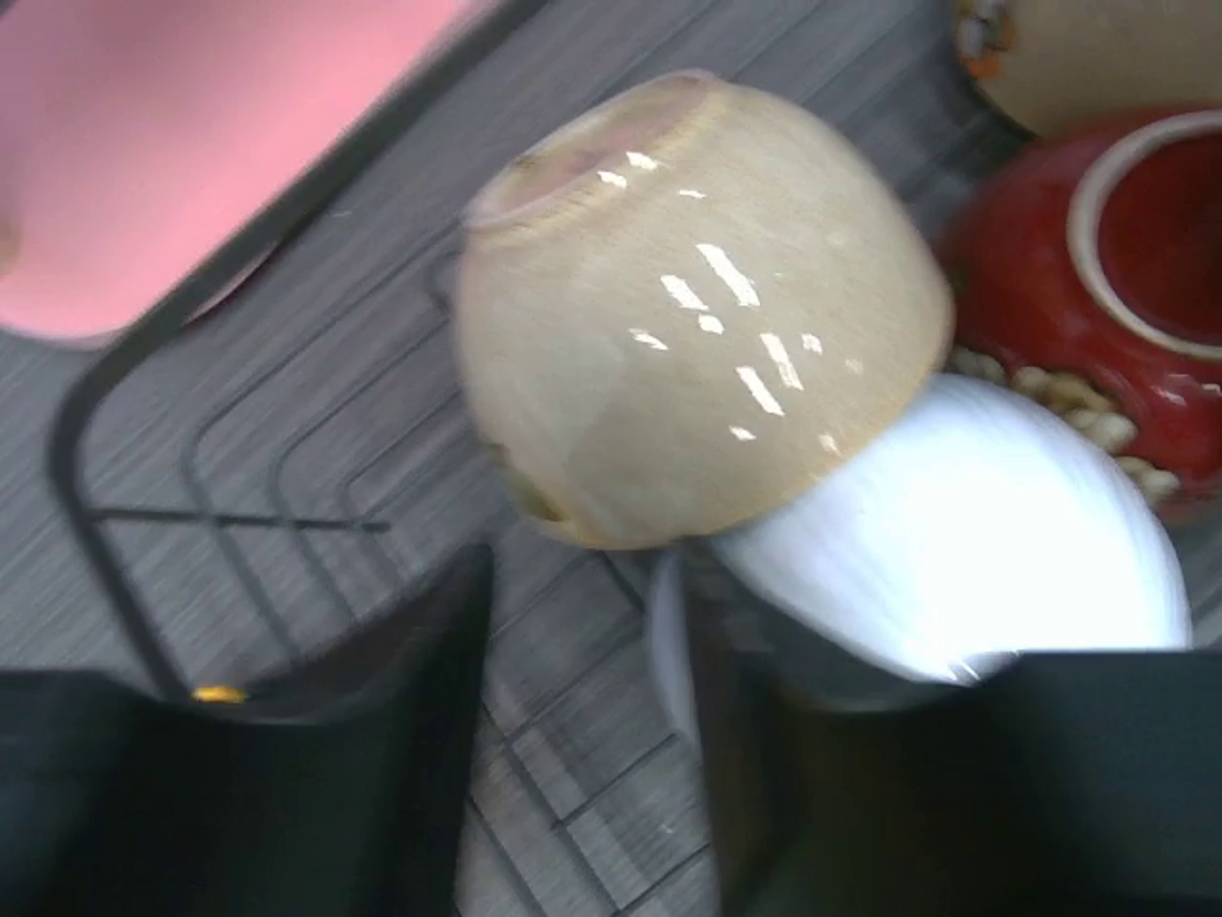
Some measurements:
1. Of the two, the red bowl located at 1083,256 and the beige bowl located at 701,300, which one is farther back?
red bowl
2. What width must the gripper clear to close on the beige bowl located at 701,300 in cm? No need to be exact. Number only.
9
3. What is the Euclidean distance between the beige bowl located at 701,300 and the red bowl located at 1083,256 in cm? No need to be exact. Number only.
10
